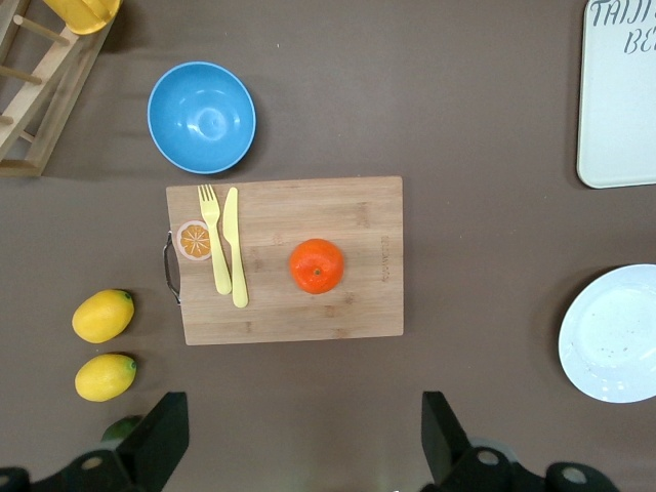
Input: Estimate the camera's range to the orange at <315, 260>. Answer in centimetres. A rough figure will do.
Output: I'd say 52 centimetres.
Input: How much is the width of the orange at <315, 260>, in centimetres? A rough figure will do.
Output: Roughly 7 centimetres.
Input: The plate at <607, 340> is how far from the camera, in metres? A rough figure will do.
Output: The plate at <607, 340> sits about 0.62 metres away.
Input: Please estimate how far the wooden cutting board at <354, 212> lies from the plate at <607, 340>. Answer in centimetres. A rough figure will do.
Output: Somewhere around 45 centimetres.
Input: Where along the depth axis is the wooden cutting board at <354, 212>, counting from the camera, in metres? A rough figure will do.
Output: Roughly 0.56 metres.
